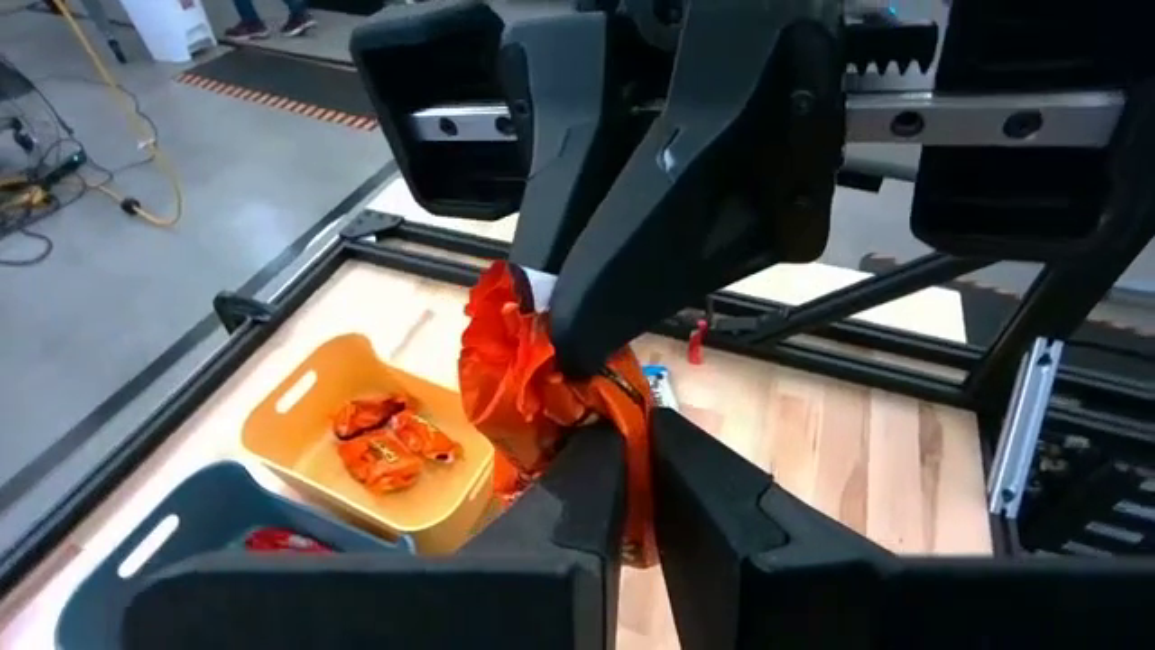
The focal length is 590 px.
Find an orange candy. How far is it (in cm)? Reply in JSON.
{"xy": [515, 369], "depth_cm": 9.5}
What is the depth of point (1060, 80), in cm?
11.5
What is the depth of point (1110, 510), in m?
0.569
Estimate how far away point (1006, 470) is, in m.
0.494
